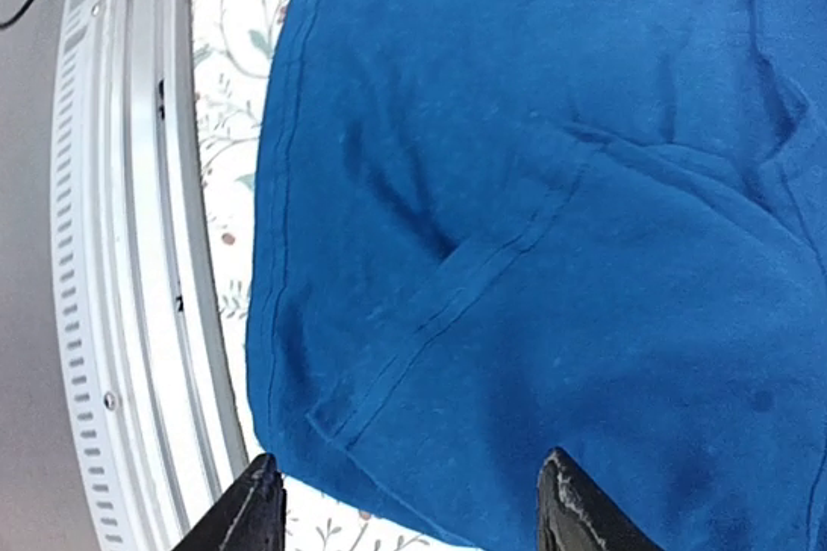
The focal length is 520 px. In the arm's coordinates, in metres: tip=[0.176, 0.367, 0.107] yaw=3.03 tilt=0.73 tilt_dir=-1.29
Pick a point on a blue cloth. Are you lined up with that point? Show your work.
Blue cloth: pixel (570, 208)
Spot straight below the gripper: (479, 415)
Offset right in the image ≈ 0.033 m
Offset up in the image ≈ 0.068 m
Image right, in the arm's axes = (cos(yaw), sin(yaw)) = (cos(3.03), sin(3.03)) = (-0.994, 0.111)
Image up, in the arm's axes = (-sin(yaw), cos(yaw)) = (-0.111, -0.994)
Move = offset right × image right + offset up × image up = 0.033 × (-0.994, 0.111) + 0.068 × (-0.111, -0.994) = (-0.040, -0.064) m
New position = tip + move = (0.176, 0.367) + (-0.040, -0.064) = (0.136, 0.303) m
Length of the move = √((-0.040)² + (-0.064)²) = 0.075 m
Lined up (within 0.02 m)? 0.075 ≥ 0.02, so no
